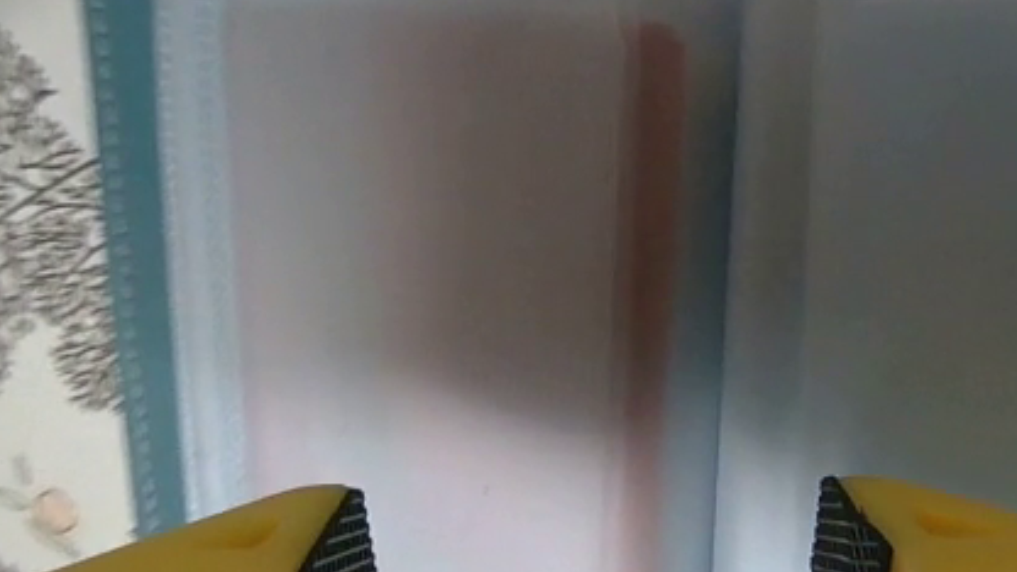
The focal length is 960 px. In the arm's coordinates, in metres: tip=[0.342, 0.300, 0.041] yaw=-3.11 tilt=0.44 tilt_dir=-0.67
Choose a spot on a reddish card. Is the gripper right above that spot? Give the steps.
Reddish card: at (649, 262)
Where the gripper would land: (641, 450)
Error right in the picture: about 0.002 m
Error up in the picture: about 0.022 m
Picture right, in the arm's axes = (cos(yaw), sin(yaw)) = (cos(-3.11), sin(-3.11)) = (-1.000, -0.032)
Picture up, in the arm's axes = (-sin(yaw), cos(yaw)) = (0.032, -1.000)
Move = error right * picture right + error up * picture up = 0.002 * (-1.000, -0.032) + 0.022 * (0.032, -1.000) = (-0.001, -0.022) m
Target = tip + move = (0.342, 0.300) + (-0.001, -0.022) = (0.341, 0.278) m
Distance to move = sqrt((-0.001)^2 + (-0.022)^2) = 0.022 m
Lined up (within 0.02 m)? 0.022 >= 0.02, so no
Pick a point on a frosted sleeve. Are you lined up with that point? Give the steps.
Frosted sleeve: at (407, 309)
Where the gripper would land: (641, 450)
Error right in the picture: about -0.030 m
Error up in the picture: about 0.014 m
Picture right, in the arm's axes = (cos(yaw), sin(yaw)) = (cos(-3.11), sin(-3.11)) = (-1.000, -0.032)
Picture up, in the arm's axes = (-sin(yaw), cos(yaw)) = (0.032, -1.000)
Move = error right * picture right + error up * picture up = -0.030 * (-1.000, -0.032) + 0.014 * (0.032, -1.000) = (0.030, -0.013) m
Target = tip + move = (0.342, 0.300) + (0.030, -0.013) = (0.372, 0.287) m
Distance to move = sqrt(0.030^2 + (-0.013)^2) = 0.033 m
Lined up (within 0.02 m)? 0.033 >= 0.02, so no
